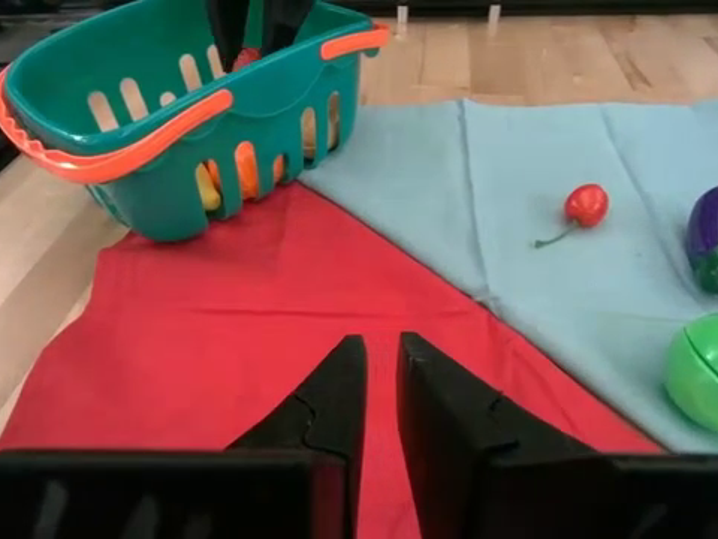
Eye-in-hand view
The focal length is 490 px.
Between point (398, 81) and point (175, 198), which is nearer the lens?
point (175, 198)
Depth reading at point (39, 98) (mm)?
298
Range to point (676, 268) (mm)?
277
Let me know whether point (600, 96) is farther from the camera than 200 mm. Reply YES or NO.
YES
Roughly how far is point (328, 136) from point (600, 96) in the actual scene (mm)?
254
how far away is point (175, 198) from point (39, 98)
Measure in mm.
124
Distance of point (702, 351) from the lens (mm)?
197
